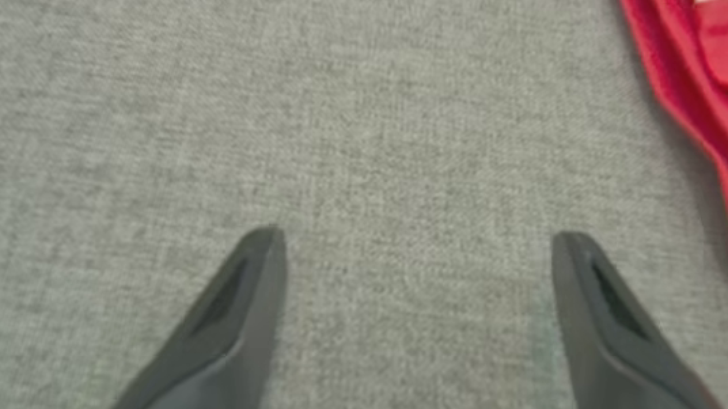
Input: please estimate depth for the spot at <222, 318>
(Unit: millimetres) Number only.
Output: 86
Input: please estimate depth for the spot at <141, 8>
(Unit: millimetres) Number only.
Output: 135
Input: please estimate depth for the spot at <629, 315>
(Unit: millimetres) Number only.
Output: 85
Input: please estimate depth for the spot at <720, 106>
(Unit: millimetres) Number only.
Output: 132
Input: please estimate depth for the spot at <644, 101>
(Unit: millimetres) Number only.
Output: 140
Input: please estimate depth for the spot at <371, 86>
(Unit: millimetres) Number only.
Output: 132
